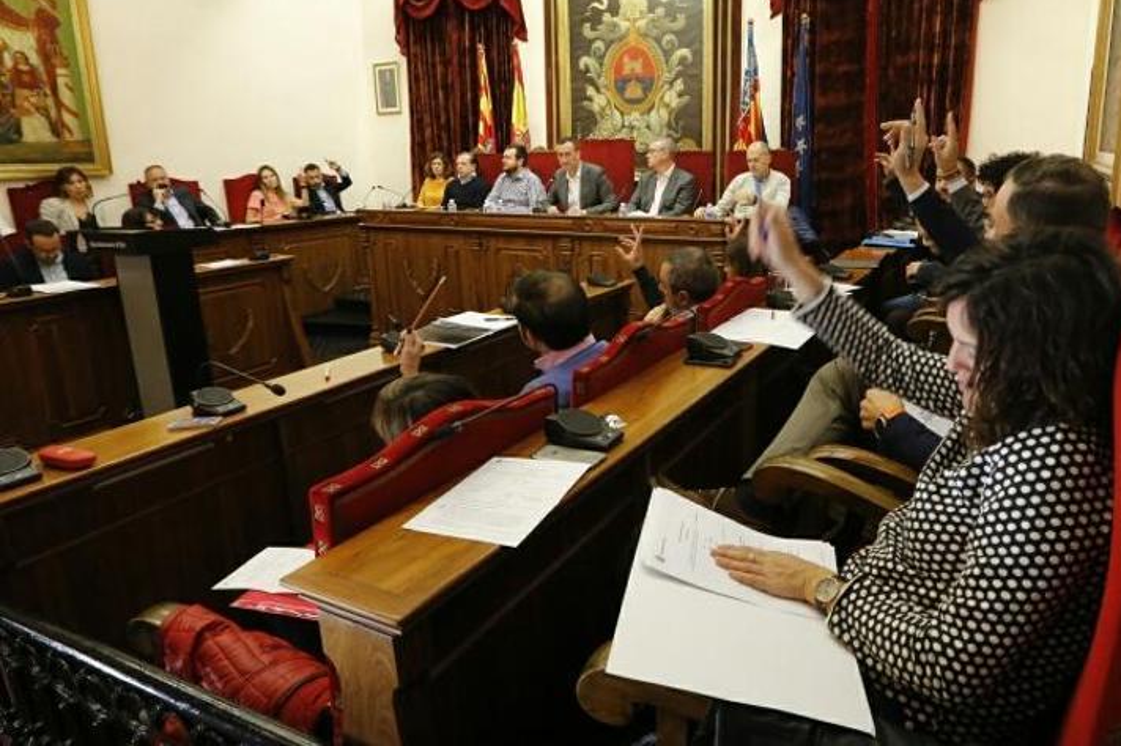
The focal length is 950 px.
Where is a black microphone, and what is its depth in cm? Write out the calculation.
Location: (247, 376)
Opposite edges: (203, 362), (285, 392)
Size in the image = √((285 − 203)² + (392 − 362)²) = 87 px
Real size ≈ 27.1 cm
Distance from the camera = focal length × real size ÷ size in the image = 950 × 27.1 ÷ 87 = 295.9 cm
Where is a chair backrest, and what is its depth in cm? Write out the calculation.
Location: (422, 461)
Opposite edges: (315, 521), (554, 392)
Size in the image = √((554 − 315)² + (521 − 392)²) = 272 px
Real size ≈ 57.3 cm
Distance from the camera = focal length × real size ÷ size in the image = 950 × 57.3 ÷ 272 = 200.1 cm
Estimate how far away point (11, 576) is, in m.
2.33
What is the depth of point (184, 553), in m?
2.79
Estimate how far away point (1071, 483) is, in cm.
140.5
